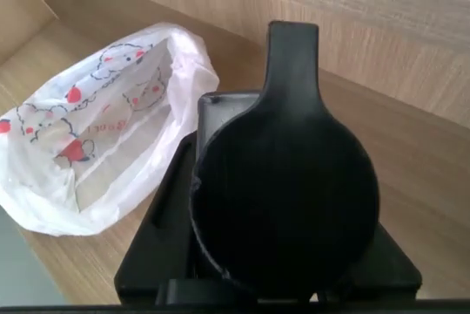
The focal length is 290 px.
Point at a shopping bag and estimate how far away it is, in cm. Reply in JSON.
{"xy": [91, 131], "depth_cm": 45.3}
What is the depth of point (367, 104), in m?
0.390
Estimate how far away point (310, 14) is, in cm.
37.4
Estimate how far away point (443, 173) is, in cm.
32.8
